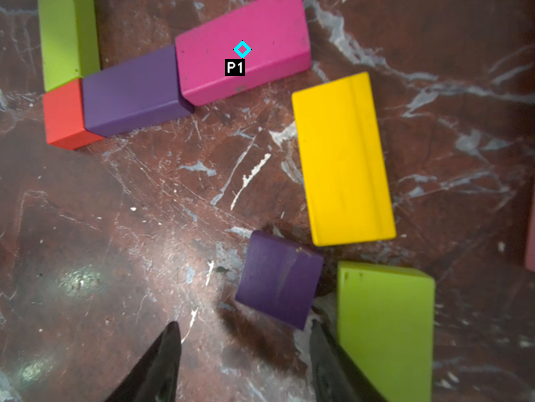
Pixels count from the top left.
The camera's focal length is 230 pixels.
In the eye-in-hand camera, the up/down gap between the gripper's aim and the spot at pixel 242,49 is 10.0 cm up.
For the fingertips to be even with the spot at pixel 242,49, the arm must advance 5.5 cm.
